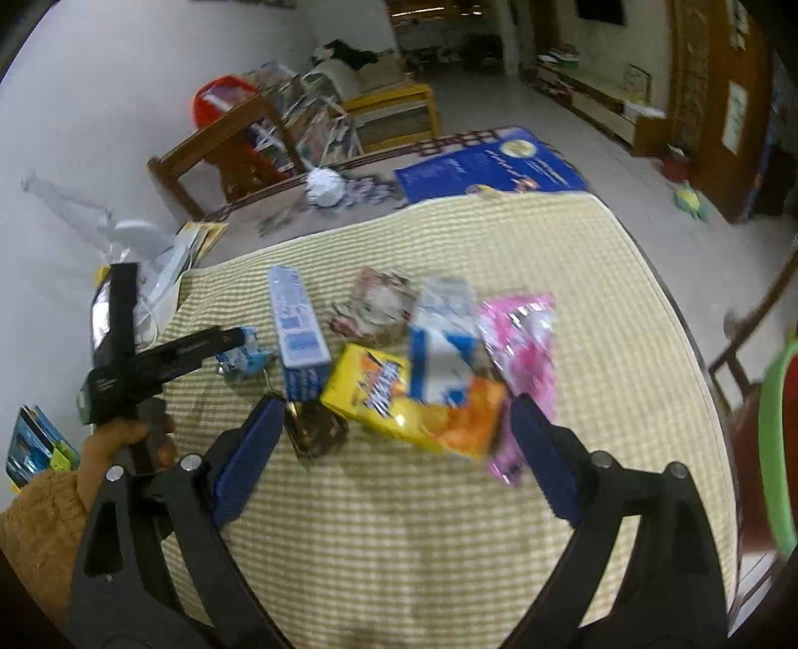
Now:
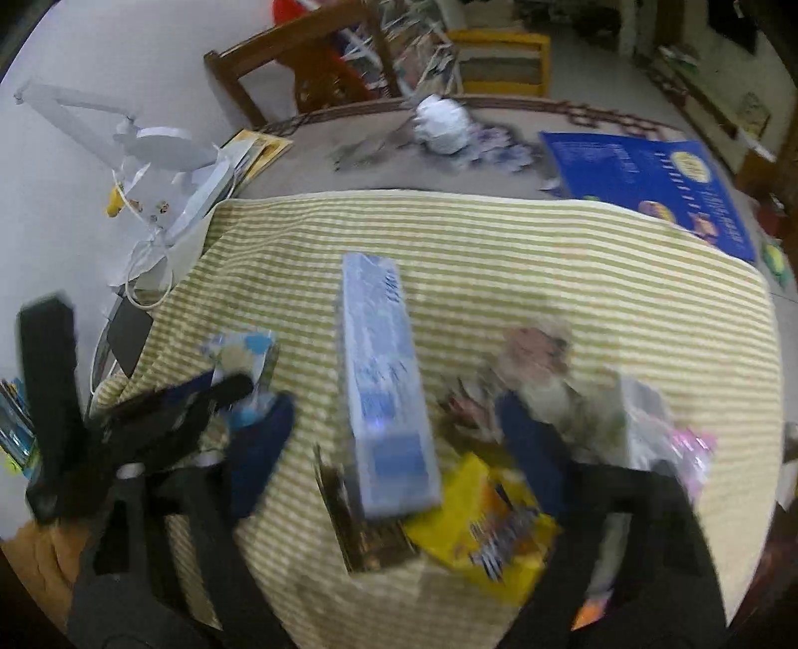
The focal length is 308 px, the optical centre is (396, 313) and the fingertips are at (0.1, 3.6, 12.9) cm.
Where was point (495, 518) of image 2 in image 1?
[372, 374]
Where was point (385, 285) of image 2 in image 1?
[292, 277]
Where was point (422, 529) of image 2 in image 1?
[330, 393]
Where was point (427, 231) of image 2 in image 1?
[321, 254]
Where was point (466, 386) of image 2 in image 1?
[338, 308]
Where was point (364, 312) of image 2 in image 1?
[281, 289]
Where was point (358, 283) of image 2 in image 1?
[276, 279]
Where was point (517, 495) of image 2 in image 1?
[382, 357]
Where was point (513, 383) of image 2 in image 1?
[361, 297]
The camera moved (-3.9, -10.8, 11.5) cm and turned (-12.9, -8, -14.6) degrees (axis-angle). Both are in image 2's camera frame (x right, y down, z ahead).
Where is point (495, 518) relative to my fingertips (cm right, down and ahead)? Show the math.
Match in image 1: (372, 374)
Lens distortion: too large to triangulate
Depth by eye ~ 12.0 cm
Right of the camera ~ 4.8 cm
Down from the camera ~ 10.0 cm
From the fingertips = (right, down, depth) - fingertips = (4.8, 10.0, 12.0) - (0.1, 3.6, 12.9) = (4.7, 6.4, -0.9) cm
Between the fingers? no
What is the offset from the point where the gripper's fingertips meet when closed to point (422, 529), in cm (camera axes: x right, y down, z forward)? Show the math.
Match in image 1: (330, 393)
Lens distortion: too large to triangulate
Depth by eye ~ 12.5 cm
Right of the camera ~ 1.3 cm
Down from the camera ~ 10.8 cm
From the fingertips = (right, down, depth) - fingertips = (1.3, 10.8, 12.5) - (0.1, 3.6, 12.9) = (1.2, 7.2, -0.4) cm
Between the fingers? no
